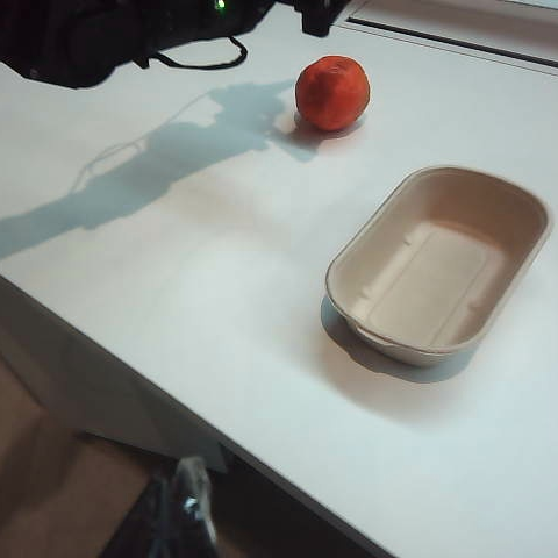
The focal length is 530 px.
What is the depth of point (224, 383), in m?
0.390
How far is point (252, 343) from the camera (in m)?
0.409
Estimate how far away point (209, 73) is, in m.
0.681
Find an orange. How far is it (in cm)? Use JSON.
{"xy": [334, 90], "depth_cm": 52.2}
